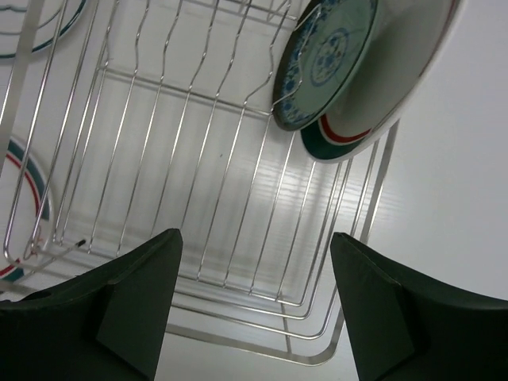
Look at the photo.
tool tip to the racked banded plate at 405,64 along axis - 4.5 inches
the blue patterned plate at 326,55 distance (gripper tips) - 8.1 inches
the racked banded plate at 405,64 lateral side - right
